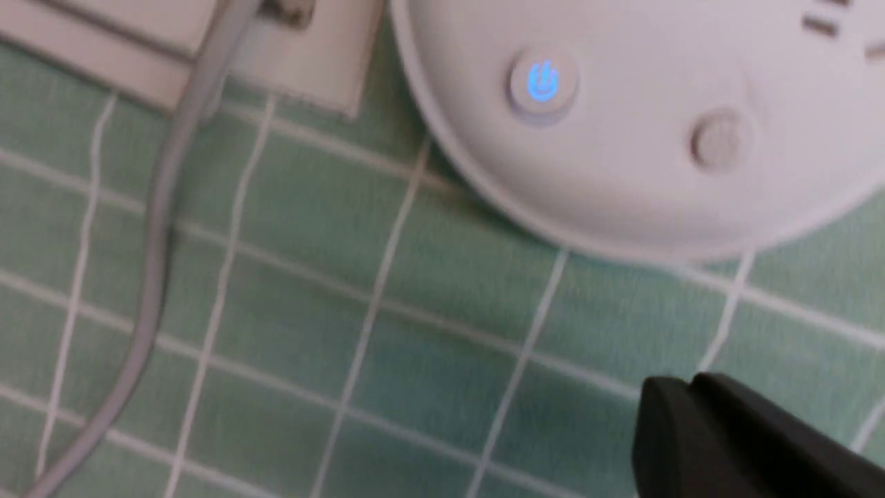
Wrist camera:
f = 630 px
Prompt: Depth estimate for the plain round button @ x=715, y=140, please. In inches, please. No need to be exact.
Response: 6 in

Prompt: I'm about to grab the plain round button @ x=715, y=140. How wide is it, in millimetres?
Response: 13 mm

